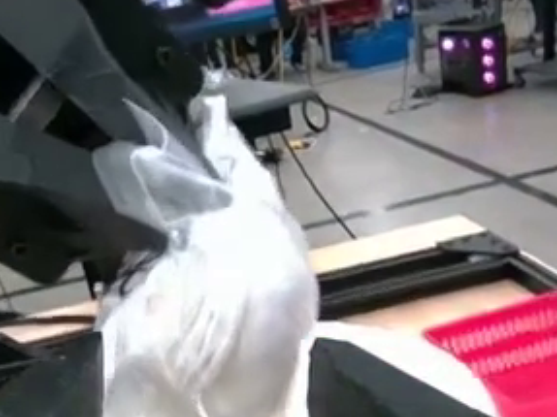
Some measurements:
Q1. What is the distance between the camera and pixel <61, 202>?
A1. approximately 0.12 m

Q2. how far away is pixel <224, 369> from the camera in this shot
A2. approximately 0.11 m

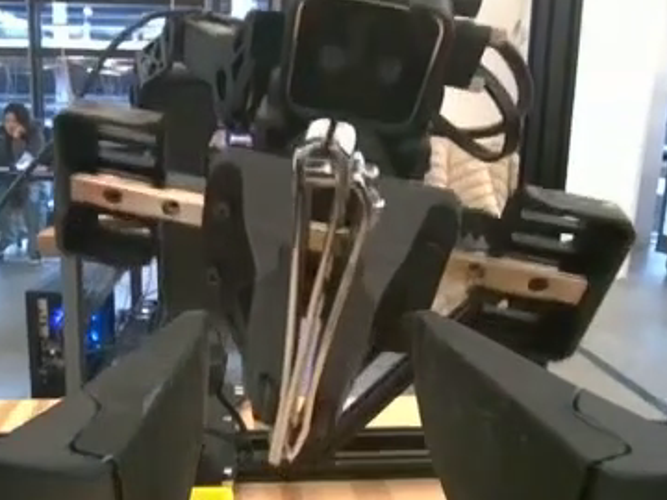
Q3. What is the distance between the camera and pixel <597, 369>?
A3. approximately 3.09 m

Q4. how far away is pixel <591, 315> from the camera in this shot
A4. approximately 0.21 m

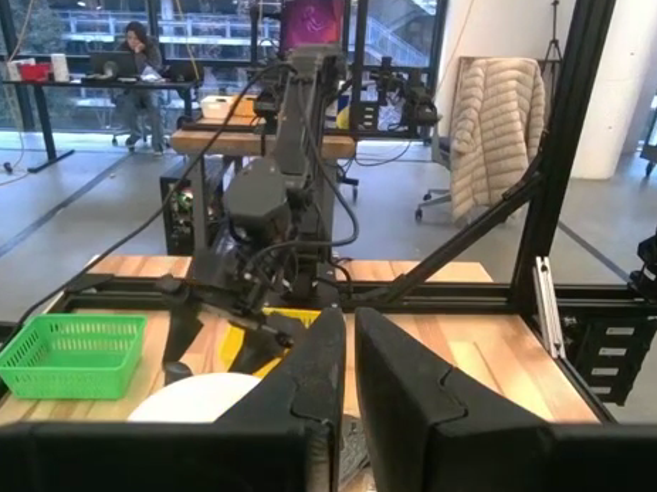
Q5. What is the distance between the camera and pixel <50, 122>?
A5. approximately 4.10 m

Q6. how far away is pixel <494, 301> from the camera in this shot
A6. approximately 0.77 m

